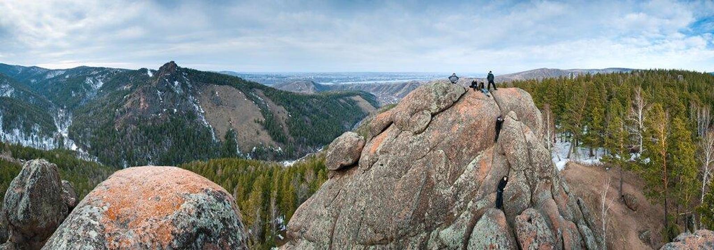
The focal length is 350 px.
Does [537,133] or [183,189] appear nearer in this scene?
[183,189]

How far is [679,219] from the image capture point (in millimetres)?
49500

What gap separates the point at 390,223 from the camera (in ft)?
101

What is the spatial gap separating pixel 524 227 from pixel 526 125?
36.5ft

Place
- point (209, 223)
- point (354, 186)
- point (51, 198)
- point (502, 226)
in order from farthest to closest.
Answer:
point (354, 186) → point (502, 226) → point (51, 198) → point (209, 223)

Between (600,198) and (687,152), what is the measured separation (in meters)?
12.1

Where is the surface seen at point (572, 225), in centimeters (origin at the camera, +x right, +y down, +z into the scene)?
(1901, 885, 3073)

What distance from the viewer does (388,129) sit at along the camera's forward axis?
35.7m

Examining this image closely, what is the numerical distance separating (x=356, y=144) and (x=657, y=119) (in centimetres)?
4331

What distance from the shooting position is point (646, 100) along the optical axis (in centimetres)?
7869

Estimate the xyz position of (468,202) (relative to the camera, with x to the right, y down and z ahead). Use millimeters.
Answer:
(9610, 6741, 30109)

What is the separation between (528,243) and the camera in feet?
90.5

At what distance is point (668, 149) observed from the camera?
48.1 m

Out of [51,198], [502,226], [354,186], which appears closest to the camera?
[51,198]

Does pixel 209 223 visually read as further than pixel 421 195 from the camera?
No

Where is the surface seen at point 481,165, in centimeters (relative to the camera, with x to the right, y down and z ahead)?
(1103, 356, 3095)

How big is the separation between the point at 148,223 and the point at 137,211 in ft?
2.04

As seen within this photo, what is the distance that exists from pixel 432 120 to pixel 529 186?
10.4 metres

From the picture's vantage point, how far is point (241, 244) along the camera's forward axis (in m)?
10.1

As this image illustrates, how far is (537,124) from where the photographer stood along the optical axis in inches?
1420

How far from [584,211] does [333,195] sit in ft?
81.1

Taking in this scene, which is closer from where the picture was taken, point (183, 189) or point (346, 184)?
point (183, 189)

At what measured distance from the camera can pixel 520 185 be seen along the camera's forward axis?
3072 cm
